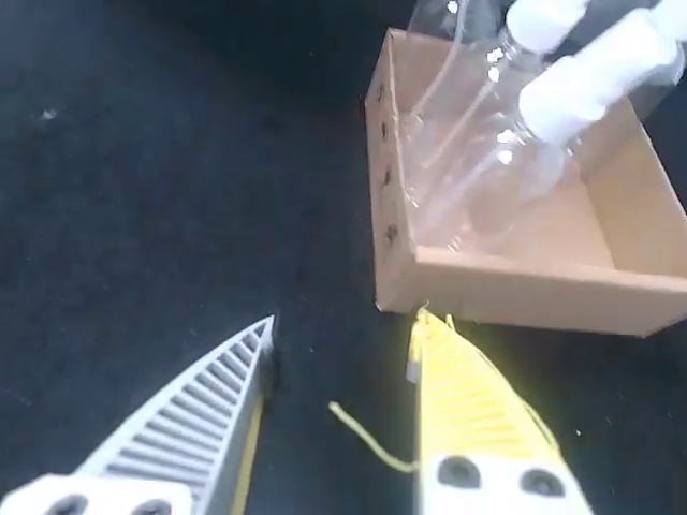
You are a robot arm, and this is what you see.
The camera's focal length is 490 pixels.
What's the depth to the spot at 35,178?
0.230 m.
When you look at this picture and think about how far things are from the camera, which would you say is nearer, the spot at 493,158 or the spot at 349,243?
The spot at 493,158.
ok so the spot at 41,403 and the spot at 190,415, which one is further away from the camera in this shot
The spot at 41,403.
How far into the scene is the spot at 47,445, counting from the camera?
0.174 m.
How far away does the spot at 66,220 sit from the point where this was shot?
0.222 m.
Work out how far the spot at 35,178 is from the spot at 493,158.
0.205 m.
Estimate how far the spot at 47,445 lies from the spot at 66,220 in the physical scene.
0.098 m.
